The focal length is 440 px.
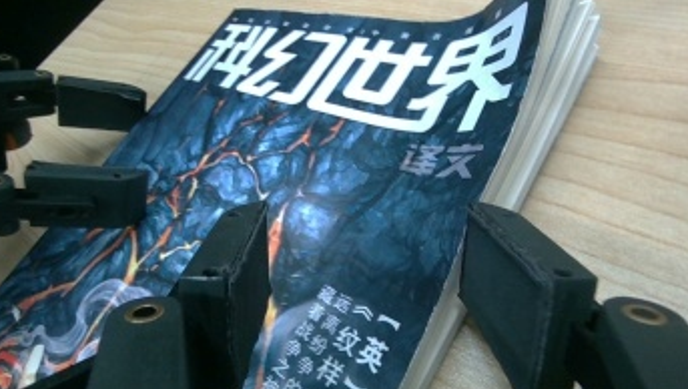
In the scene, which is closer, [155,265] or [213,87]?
[155,265]

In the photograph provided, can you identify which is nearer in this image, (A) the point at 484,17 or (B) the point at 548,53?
(B) the point at 548,53

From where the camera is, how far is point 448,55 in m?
0.159

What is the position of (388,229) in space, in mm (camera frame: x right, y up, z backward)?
(13, -11, -131)

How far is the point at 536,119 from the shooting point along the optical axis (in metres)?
0.130

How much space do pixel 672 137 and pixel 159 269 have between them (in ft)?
0.554

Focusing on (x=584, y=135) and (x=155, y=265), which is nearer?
(x=584, y=135)

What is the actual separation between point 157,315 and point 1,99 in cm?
19.0

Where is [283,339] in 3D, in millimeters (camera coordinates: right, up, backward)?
(-18, -42, -125)

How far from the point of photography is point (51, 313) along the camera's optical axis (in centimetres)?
16.8

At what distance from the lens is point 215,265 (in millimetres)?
72

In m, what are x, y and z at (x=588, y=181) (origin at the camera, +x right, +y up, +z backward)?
(0.069, 0.004, -0.126)

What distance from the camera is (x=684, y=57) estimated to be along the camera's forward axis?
0.135 metres

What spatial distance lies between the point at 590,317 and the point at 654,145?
0.081 m

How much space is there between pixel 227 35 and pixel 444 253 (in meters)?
0.173

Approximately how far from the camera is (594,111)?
5.38 inches

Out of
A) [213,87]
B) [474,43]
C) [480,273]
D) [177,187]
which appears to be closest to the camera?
[480,273]

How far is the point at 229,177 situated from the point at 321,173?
0.132 ft

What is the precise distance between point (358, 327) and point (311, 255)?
0.029 meters

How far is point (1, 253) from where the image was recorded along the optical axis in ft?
0.737

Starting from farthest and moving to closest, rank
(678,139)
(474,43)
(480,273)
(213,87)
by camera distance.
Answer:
(213,87), (474,43), (678,139), (480,273)

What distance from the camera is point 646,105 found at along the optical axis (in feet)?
0.430

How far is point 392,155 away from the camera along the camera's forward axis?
0.145m
